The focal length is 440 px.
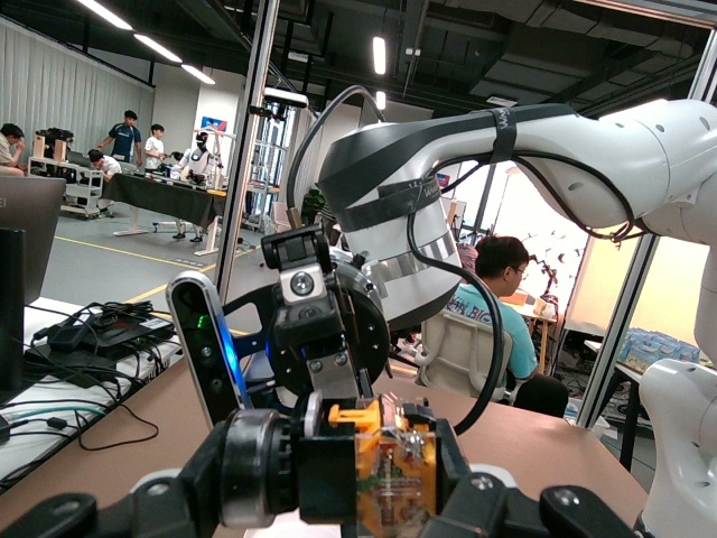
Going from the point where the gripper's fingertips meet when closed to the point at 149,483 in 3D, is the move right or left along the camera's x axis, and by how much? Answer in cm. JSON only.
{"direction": "left", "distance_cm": 4.6}

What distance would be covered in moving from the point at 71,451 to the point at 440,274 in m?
0.771

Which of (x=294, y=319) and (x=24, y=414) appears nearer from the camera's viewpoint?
(x=294, y=319)

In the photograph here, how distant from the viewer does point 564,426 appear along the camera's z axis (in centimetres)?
133.4

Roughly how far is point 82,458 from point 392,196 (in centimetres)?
75.4

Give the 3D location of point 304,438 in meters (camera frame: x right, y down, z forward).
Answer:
(-0.017, 0.047, 0.124)

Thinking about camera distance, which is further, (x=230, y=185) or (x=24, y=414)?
(x=230, y=185)

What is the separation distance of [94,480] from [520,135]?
82.4cm

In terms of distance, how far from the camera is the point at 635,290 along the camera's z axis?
1.279 metres

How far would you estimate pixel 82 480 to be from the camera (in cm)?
71.6

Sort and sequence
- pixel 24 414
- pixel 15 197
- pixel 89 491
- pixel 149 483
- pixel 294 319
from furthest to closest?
pixel 15 197
pixel 24 414
pixel 89 491
pixel 294 319
pixel 149 483

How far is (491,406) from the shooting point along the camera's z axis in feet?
4.478

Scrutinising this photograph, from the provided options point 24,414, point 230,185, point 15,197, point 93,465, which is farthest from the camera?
point 230,185

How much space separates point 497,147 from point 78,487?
804 mm

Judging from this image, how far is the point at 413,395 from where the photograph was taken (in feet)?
4.362

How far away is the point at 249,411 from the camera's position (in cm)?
13.8

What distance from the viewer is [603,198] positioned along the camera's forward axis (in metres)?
0.413

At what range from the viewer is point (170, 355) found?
123.7cm

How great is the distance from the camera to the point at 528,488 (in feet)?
3.190

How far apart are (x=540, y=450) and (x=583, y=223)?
3.010ft

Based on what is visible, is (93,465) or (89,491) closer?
(89,491)

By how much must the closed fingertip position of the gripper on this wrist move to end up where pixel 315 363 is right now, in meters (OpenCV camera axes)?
(-0.018, -0.007, 0.101)

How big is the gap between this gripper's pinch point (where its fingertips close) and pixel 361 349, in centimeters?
14.5

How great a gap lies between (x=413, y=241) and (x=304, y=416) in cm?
27.8

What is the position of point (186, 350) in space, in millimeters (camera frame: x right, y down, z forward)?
(-101, 44, 249)

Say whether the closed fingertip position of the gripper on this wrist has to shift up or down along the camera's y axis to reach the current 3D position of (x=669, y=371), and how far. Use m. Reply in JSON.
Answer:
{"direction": "down", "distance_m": 0.105}

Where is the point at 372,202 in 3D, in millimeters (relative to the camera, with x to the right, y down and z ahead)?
(9, -65, 393)
